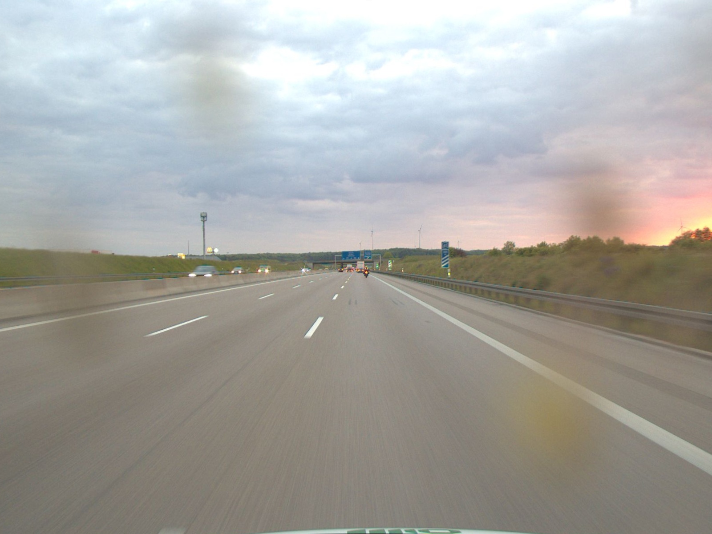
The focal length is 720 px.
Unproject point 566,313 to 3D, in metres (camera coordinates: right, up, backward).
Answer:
(6.52, -1.36, -22.15)

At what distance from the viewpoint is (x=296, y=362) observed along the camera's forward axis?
11222mm

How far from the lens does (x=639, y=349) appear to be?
516 inches

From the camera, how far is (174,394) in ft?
28.4

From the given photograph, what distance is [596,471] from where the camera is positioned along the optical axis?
535 cm

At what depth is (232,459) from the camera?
18.6 feet

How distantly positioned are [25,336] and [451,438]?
39.2 ft

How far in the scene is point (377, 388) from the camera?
8.89 m

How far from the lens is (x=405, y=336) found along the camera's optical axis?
15511 millimetres

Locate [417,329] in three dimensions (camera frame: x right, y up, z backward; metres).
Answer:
(1.48, -1.42, -17.15)

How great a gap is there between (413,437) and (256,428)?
145 centimetres

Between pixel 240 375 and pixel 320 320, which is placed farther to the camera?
pixel 320 320

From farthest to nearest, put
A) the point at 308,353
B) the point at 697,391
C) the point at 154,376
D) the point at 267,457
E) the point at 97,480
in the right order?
the point at 308,353 → the point at 154,376 → the point at 697,391 → the point at 267,457 → the point at 97,480

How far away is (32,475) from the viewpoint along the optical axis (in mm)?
5259

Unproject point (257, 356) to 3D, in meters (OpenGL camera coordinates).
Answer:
(-1.67, -1.44, -12.22)

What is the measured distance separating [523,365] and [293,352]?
3.93 metres

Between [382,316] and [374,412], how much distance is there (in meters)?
14.1

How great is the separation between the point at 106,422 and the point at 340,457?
258cm

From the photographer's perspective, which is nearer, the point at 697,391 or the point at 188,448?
the point at 188,448

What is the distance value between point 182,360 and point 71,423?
463cm

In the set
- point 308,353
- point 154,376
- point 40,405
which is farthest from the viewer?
point 308,353

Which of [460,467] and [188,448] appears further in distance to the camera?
[188,448]

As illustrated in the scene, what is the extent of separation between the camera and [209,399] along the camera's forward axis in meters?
8.17
